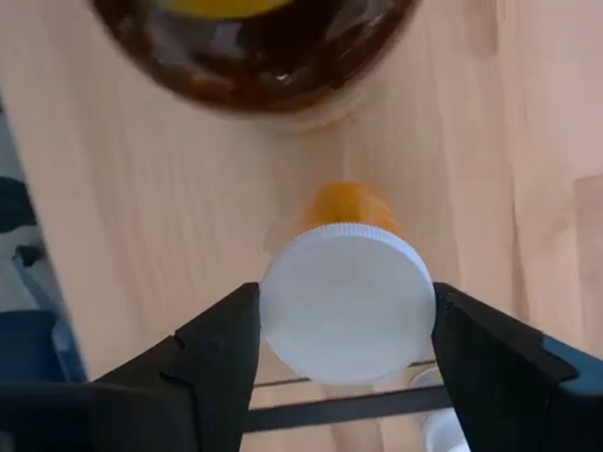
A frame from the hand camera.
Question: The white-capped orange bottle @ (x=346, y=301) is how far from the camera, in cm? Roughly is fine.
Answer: Its depth is about 10 centimetres.

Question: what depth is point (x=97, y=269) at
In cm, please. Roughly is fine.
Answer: Roughly 20 centimetres.

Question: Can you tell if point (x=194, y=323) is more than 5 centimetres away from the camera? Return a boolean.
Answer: true

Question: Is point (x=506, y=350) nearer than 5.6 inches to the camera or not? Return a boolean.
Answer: true

